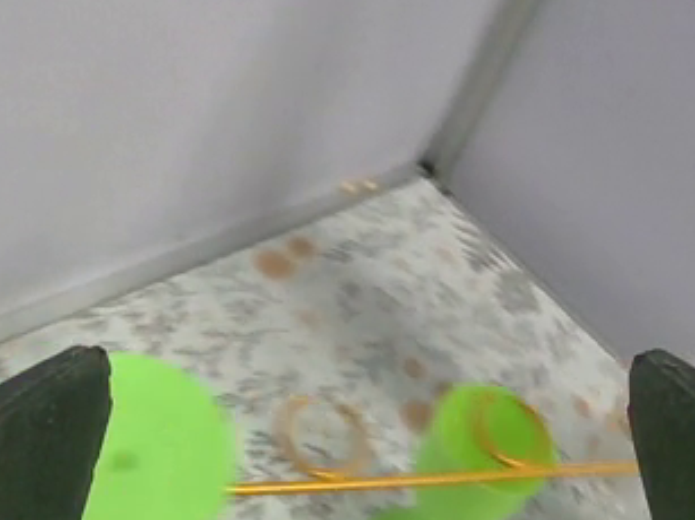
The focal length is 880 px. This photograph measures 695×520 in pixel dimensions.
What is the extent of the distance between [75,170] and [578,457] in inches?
19.63

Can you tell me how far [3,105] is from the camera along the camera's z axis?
568mm

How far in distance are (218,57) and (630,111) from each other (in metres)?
0.431

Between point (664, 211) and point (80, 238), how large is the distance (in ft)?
1.842

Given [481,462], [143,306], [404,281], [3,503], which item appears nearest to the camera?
[3,503]

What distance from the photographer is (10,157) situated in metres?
0.606

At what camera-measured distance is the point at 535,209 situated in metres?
0.996

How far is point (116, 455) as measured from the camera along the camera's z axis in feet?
0.929

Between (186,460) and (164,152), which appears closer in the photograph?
(186,460)

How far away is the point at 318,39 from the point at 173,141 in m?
0.152

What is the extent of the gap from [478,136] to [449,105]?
0.170ft

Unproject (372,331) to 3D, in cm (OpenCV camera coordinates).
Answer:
(2.4, 6.6, 82.4)

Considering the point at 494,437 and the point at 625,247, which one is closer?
the point at 494,437

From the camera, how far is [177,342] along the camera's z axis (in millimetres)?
747

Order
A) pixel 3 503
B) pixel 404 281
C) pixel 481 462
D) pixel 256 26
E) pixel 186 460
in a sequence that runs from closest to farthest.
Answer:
pixel 3 503 < pixel 186 460 < pixel 481 462 < pixel 256 26 < pixel 404 281

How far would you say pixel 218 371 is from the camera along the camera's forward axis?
29.10 inches

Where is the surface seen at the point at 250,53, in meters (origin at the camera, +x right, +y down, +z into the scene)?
(-0.076, -0.164, 0.700)

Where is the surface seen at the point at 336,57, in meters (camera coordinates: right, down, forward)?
(-0.010, -0.181, 0.787)

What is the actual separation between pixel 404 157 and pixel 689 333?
373 mm

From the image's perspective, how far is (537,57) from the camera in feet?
3.050

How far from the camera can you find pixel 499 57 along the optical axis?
95.2cm

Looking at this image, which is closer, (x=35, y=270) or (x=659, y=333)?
(x=35, y=270)

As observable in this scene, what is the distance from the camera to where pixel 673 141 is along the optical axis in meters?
0.851
